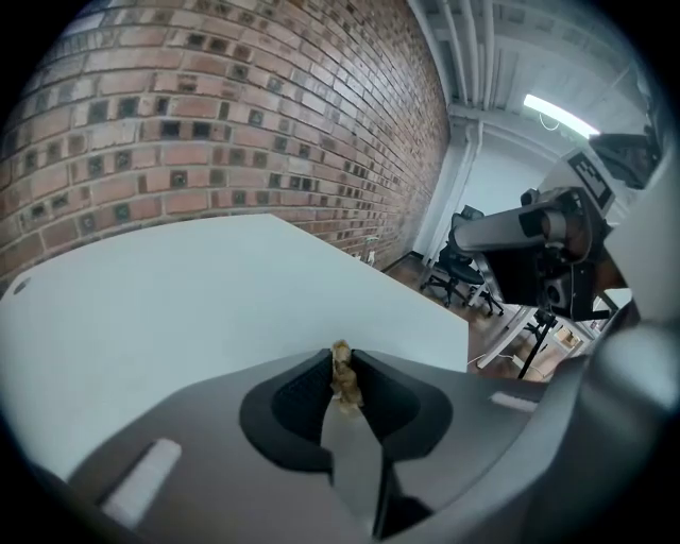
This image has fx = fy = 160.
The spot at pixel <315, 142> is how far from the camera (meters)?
approx. 0.49 m
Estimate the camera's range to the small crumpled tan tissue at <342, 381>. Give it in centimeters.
approx. 10 cm
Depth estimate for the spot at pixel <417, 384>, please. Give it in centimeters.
approx. 6 cm
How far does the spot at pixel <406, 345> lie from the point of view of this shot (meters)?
approx. 0.16 m
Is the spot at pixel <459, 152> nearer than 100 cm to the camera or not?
no
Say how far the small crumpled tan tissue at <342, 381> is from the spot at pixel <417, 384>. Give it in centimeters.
approx. 6 cm
